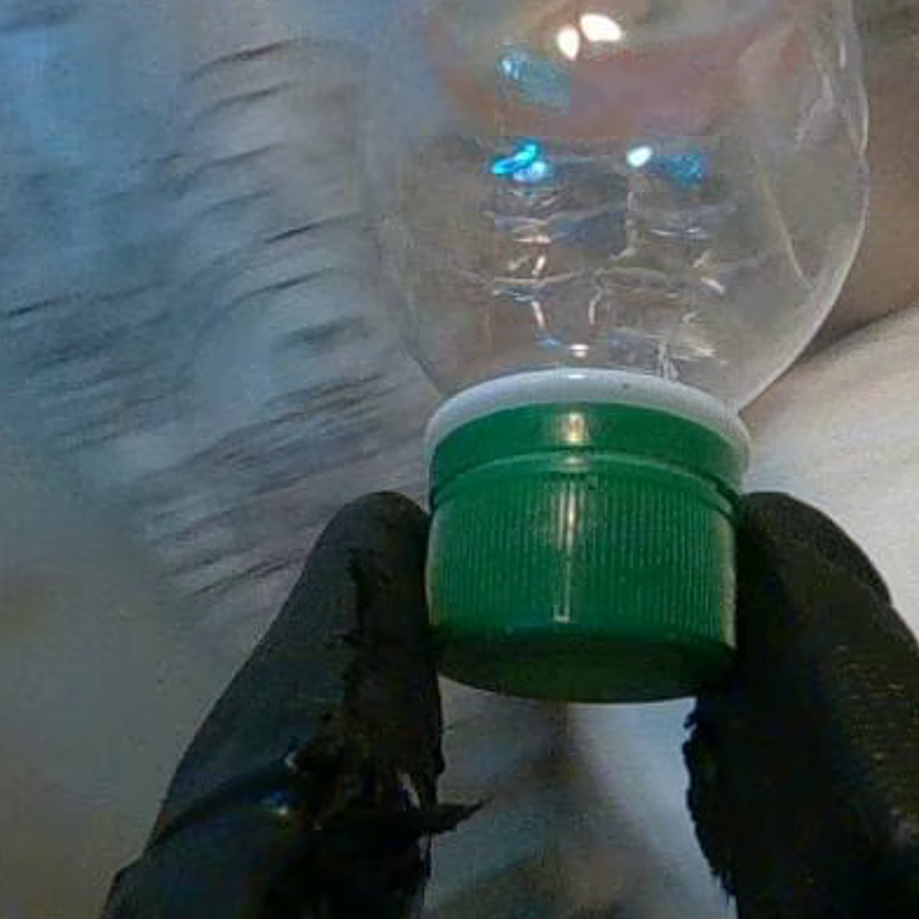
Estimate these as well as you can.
Q1. What does the green cap near (582, 540) measure across (cm)? Format: JSON
A1. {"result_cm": 2.7}

